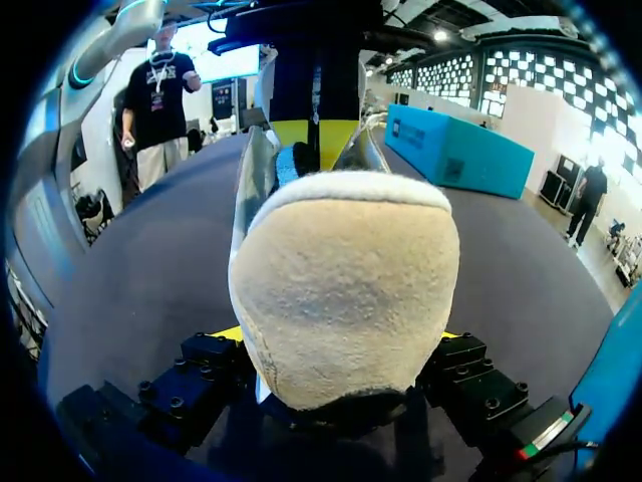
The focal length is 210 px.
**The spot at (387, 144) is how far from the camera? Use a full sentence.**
The distance between the lens and the spot at (387, 144) is 0.600 metres.

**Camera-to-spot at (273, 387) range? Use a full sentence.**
Along the camera's viewing axis, the spot at (273, 387) is 0.052 metres out.

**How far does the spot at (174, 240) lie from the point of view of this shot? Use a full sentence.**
Judging by eye, the spot at (174, 240) is 0.204 metres from the camera.

